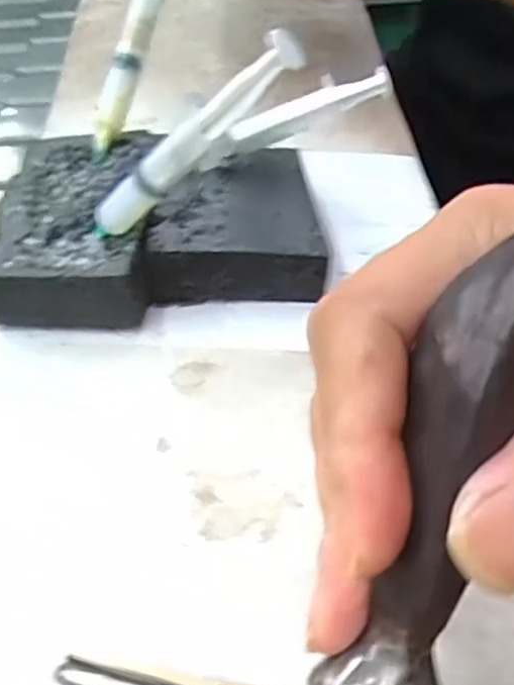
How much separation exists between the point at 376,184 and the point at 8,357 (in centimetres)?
23.9

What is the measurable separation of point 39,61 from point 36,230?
412 mm

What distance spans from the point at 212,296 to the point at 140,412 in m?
0.074

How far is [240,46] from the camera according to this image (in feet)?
1.739

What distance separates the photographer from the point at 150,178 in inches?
11.32

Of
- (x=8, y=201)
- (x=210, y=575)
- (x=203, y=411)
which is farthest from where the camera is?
(x=8, y=201)

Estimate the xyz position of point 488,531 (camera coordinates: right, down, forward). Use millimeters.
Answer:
(39, 32, 109)

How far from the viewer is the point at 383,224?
1.237 ft

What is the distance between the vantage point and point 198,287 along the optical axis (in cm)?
32.7

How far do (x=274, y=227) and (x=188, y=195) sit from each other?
52 mm

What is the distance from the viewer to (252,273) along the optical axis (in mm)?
322

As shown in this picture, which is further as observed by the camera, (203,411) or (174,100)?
(174,100)

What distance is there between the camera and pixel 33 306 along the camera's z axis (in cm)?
31.2

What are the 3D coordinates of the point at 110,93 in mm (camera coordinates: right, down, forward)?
(-81, -138, 367)

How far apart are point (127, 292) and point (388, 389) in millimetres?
202

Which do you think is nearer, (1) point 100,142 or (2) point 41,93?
(1) point 100,142

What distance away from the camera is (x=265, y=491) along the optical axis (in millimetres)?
262

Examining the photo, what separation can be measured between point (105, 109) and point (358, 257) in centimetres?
16.3

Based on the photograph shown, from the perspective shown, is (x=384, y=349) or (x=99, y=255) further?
(x=99, y=255)

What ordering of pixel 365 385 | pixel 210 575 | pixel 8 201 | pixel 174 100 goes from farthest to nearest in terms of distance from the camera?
pixel 174 100 → pixel 8 201 → pixel 210 575 → pixel 365 385

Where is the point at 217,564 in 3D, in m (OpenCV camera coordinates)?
(-0.015, 0.083, 0.244)

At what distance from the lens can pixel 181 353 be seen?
0.313 metres

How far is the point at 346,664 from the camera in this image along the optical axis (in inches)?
5.36
